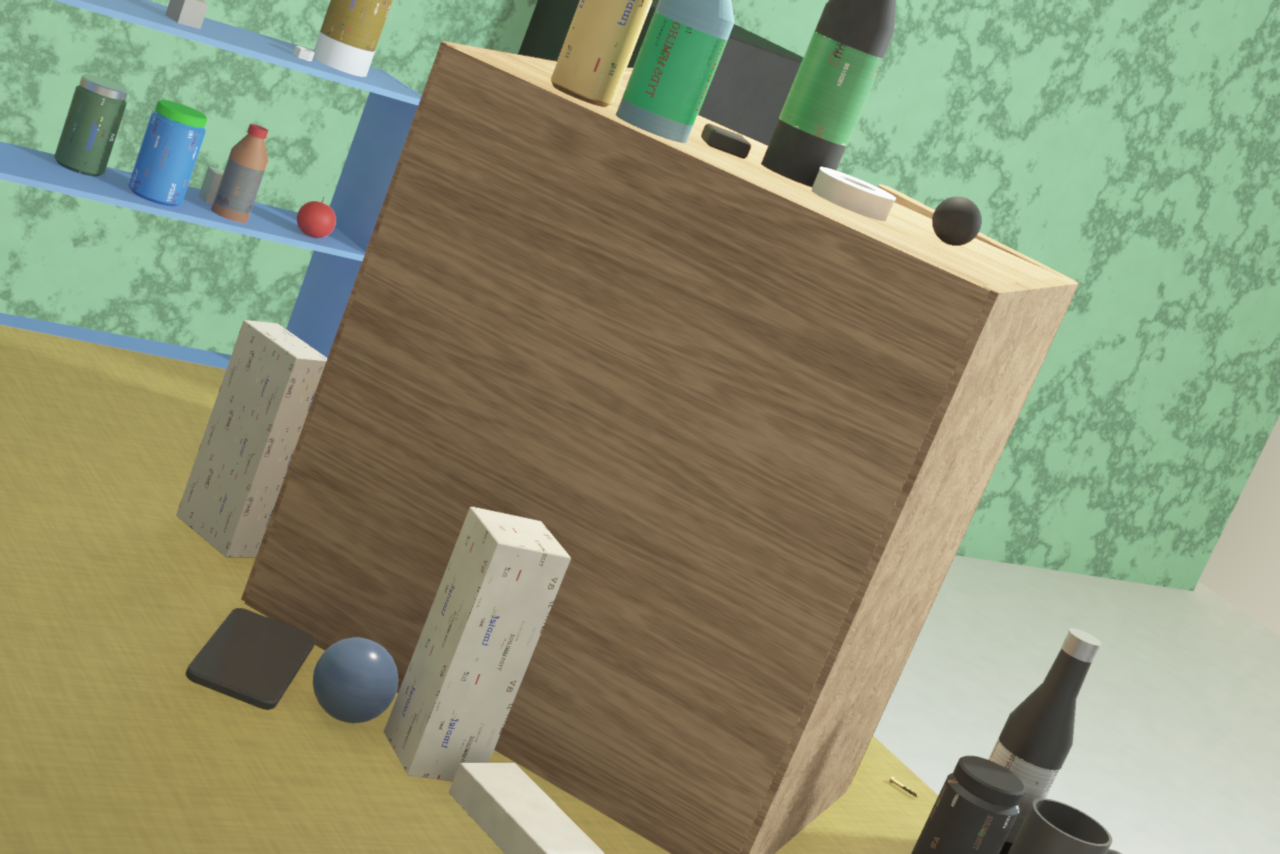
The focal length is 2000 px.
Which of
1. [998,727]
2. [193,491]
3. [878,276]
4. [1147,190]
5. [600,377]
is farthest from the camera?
[1147,190]

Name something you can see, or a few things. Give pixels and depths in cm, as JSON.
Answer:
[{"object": "plug", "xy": [726, 141], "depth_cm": 161.6}]

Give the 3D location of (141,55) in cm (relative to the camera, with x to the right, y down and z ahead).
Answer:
(-99.8, -74.4, 400.3)

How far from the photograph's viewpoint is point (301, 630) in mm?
1691

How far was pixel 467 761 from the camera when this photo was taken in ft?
5.065

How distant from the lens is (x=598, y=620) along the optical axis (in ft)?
5.183

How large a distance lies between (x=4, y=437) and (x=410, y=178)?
51.8 cm

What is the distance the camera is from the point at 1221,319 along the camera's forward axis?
6.218 m

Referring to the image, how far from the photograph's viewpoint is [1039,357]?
5.569 feet

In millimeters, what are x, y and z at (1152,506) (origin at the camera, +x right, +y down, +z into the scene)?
(1649, 256, 6435)

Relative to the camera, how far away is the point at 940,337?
1.450 m

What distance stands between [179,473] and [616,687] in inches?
22.95

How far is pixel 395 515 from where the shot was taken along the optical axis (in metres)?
1.644

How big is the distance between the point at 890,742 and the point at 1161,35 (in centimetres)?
233.1

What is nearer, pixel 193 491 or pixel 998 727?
pixel 193 491

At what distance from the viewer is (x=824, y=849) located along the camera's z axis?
1.690m

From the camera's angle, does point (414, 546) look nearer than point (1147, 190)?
Yes

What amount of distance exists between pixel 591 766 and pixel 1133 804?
3.215 metres
